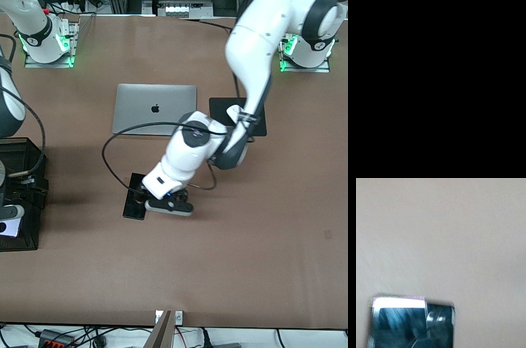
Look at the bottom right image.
Query: Does the point at (391, 188) lie beyond 7 inches of the camera? Return a boolean.
Result: true
Query: How far is the point at (498, 279) from me, looking through this camera? Measure in inches.
Result: 11.0 inches
Query: Which object has the greater depth, the point at (386, 315) or the point at (417, 190)?
Result: the point at (417, 190)
Query: Depth of the point at (457, 220) from the viewer? Measure in inches.
Result: 10.8 inches
Query: how far apart the point at (506, 187) and the point at (498, 279)
Measure in inches.
Result: 4.1 inches
